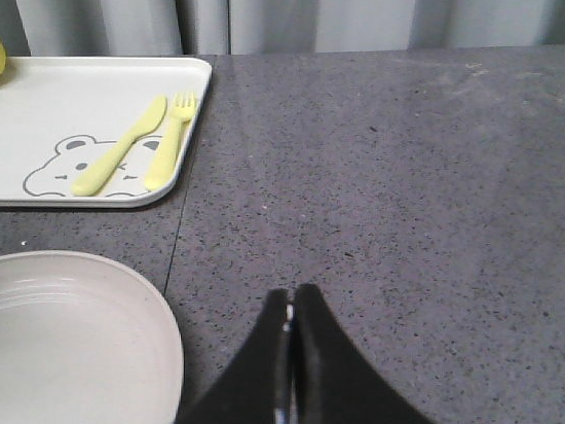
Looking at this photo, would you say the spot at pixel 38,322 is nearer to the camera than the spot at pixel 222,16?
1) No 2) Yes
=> 2)
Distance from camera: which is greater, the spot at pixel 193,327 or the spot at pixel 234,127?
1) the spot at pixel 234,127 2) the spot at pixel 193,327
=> 1)
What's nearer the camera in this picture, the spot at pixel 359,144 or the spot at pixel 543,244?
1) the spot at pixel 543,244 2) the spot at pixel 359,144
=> 1)
